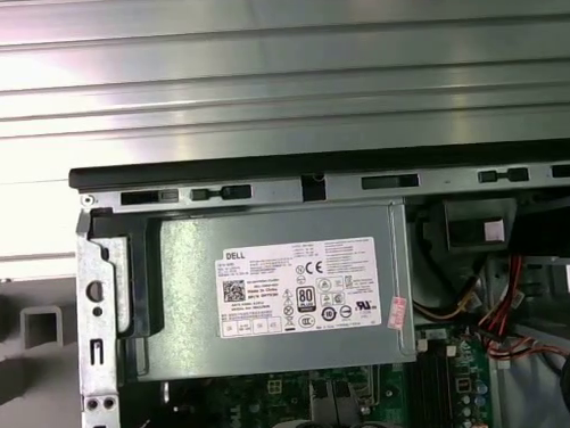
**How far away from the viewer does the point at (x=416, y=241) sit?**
About 0.363 m.

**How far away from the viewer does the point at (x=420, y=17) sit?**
About 0.388 m.

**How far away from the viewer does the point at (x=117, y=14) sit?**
About 0.394 m.

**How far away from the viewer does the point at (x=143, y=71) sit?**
About 0.390 m.

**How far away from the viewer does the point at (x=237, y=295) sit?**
About 0.215 m.

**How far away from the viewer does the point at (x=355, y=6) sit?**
About 0.390 m.

